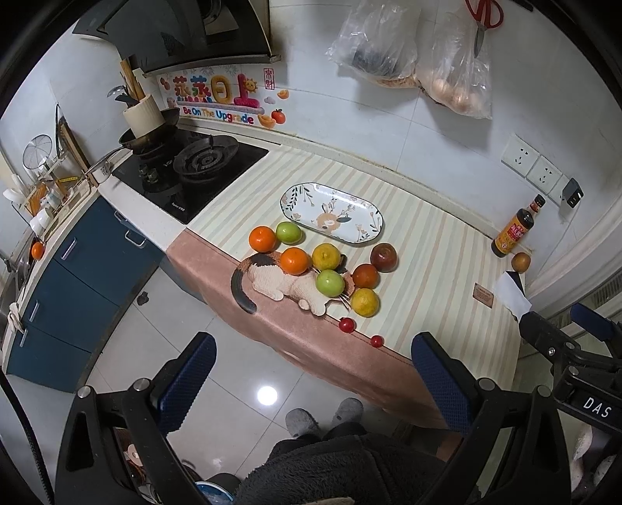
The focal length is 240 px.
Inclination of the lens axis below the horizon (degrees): 58 degrees
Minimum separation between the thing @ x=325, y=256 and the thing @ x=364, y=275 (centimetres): 3.9 centimetres
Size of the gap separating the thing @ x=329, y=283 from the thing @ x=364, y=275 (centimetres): 2.7 centimetres
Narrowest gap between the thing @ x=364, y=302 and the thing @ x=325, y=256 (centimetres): 7.1 centimetres
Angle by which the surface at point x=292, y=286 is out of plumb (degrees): 90 degrees
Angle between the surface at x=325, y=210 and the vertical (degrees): 89 degrees
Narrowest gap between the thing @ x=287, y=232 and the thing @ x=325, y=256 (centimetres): 5.6 centimetres
